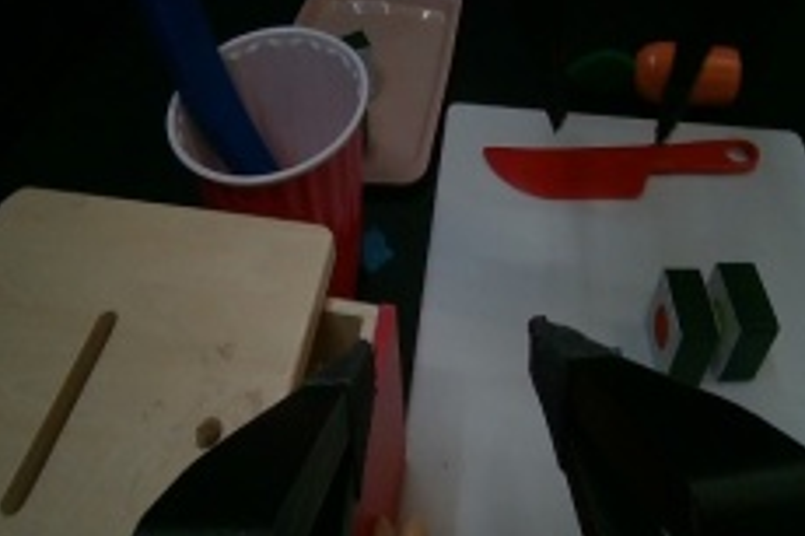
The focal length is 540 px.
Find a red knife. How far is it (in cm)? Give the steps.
Location: (554, 173)
Endpoints: (502, 175), (754, 166)
Apparent size = √((754 - 502)² + (175 - 166)²) = 252 px
True size ≈ 17.6 cm
Distance from the camera = focal length × true size / apparent size = 540 × 17.6 / 252 = 37.7 cm
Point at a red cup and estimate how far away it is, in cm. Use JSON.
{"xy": [306, 92], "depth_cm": 30.6}
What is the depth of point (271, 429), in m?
0.096
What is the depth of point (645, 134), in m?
0.397
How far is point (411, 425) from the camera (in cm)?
28.1
